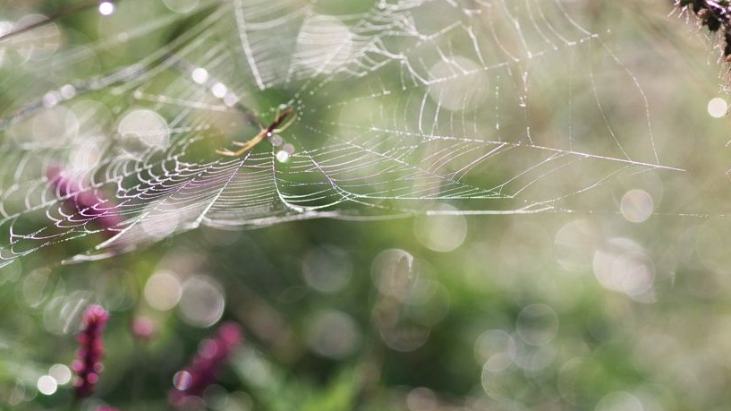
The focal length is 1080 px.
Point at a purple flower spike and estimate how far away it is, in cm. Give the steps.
Location: (89, 351)
Edge pixels: (82, 396), (97, 305)
Size in the image = √((97 - 82)² + (396 - 305)²) = 92 px
Real size ≈ 2.5 cm
Depth = focal length · real size / size in the image = 1080 · 2.5 / 92 = 29.3 cm
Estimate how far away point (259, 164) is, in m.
0.43
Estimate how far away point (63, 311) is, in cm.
41.3
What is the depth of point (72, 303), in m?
0.42
